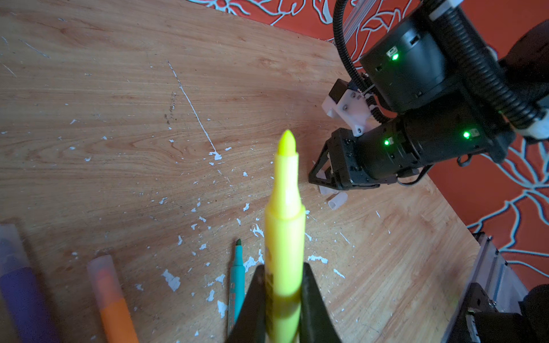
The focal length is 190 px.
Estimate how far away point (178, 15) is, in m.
0.372
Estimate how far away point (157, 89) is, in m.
0.268
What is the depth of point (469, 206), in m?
0.539
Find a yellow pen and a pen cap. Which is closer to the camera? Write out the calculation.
Yellow pen: pixel (277, 287), depth: about 6.3 cm
Pen cap: pixel (101, 273), depth: about 15.2 cm
Depths: 6.3 < 15.2
Closer: yellow pen
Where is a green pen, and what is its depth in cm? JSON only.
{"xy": [237, 269], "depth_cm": 19.6}
